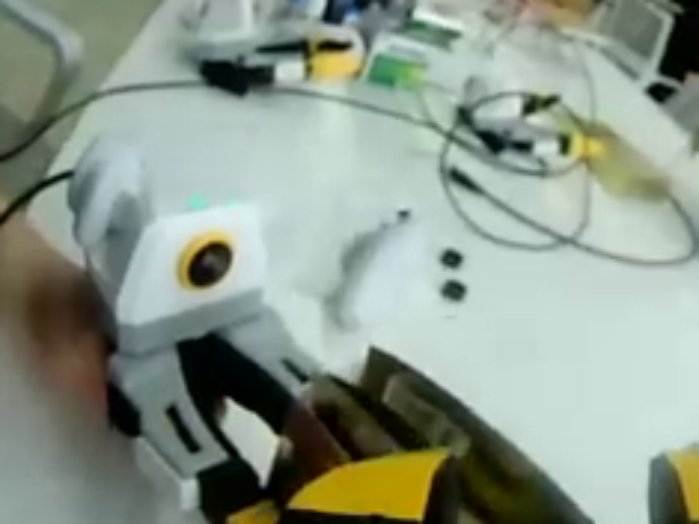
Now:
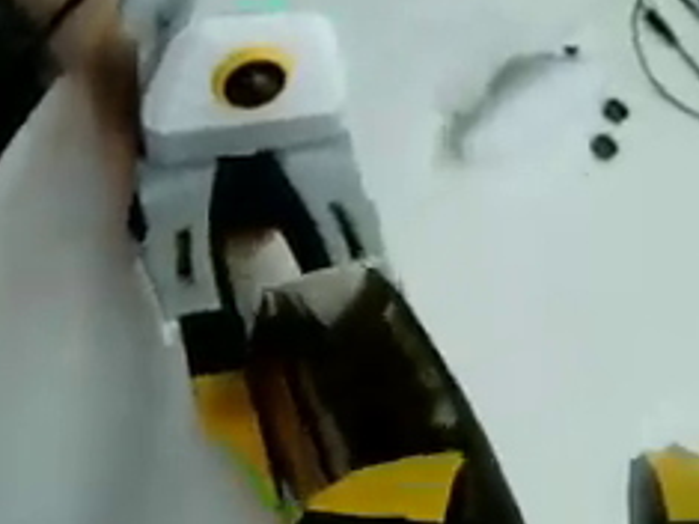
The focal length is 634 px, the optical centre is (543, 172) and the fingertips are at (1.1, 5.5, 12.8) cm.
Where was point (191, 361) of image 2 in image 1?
[209, 515]
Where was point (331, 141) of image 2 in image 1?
[260, 315]
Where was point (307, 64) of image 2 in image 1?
[245, 243]
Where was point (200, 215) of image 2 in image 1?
[180, 392]
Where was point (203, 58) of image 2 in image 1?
[167, 249]
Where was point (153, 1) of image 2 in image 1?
[105, 212]
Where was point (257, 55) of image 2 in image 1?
[209, 239]
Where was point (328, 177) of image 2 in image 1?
[268, 343]
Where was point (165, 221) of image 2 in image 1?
[151, 403]
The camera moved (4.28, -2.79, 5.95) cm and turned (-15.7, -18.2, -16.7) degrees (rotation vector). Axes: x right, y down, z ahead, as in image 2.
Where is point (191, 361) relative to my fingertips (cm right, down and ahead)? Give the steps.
Match in image 1: (209, 515)
Lens distortion: too large to triangulate
Depth ≈ 17.7 cm
Right of the camera ≈ -11.5 cm
Down from the camera ≈ 6.2 cm
From the fingertips = (right, down, depth) − fingertips = (-11.5, 6.2, 17.7) − (1.1, 5.5, 12.8) = (-12.6, 0.7, 4.9) cm
Is that point where the fingertips would close? no
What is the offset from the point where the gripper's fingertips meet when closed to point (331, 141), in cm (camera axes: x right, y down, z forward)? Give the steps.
Match in image 1: (260, 315)
Lens distortion: too large to triangulate
Depth ≈ 24.4 cm
Right of the camera ≈ -8.5 cm
Down from the camera ≈ -1.2 cm
From the fingertips = (right, down, depth) − fingertips = (-8.5, -1.2, 24.4) − (1.1, 5.5, 12.8) = (-9.6, -6.7, 11.6) cm
Is that point where the fingertips would close? no
